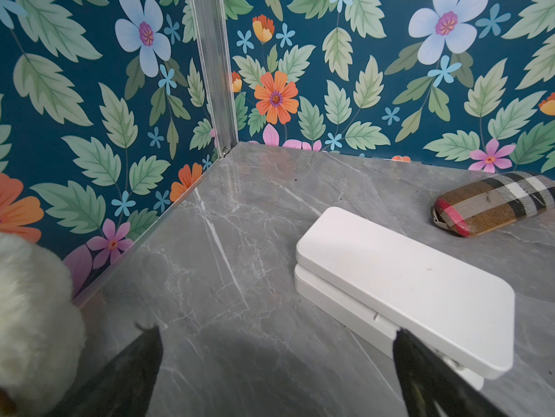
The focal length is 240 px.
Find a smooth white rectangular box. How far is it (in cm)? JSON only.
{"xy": [404, 286], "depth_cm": 16.5}
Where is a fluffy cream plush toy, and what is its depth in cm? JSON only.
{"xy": [8, 305], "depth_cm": 11.4}
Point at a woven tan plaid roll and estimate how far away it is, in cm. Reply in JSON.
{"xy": [494, 208], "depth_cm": 26.1}
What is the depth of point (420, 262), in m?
0.179
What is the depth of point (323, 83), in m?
0.402
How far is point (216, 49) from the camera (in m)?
0.407
